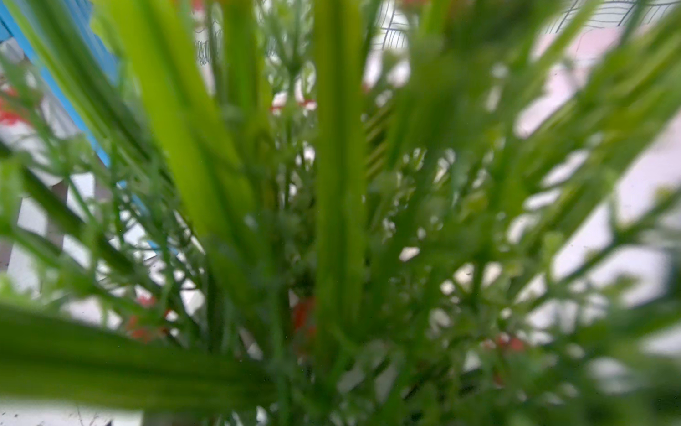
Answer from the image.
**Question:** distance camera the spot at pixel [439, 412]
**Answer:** 78 millimetres.

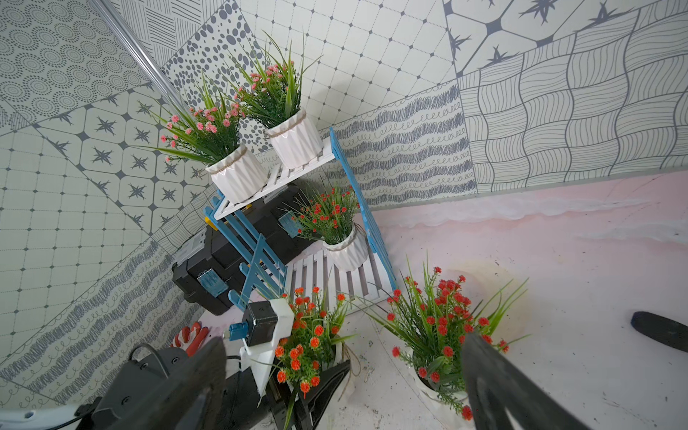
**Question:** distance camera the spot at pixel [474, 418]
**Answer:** 90 millimetres.

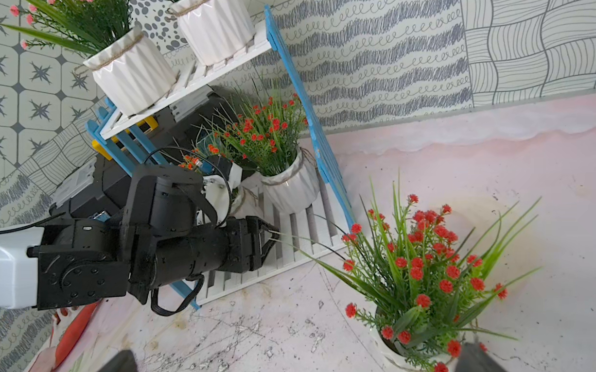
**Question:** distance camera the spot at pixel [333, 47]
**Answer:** 613 millimetres.

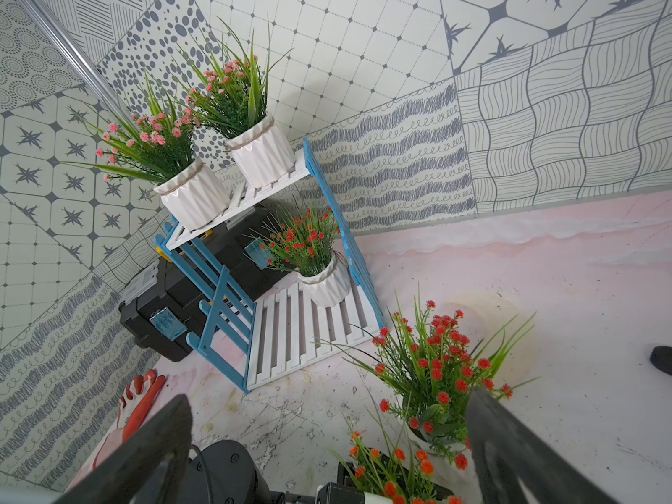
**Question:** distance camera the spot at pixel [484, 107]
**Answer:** 495 millimetres.

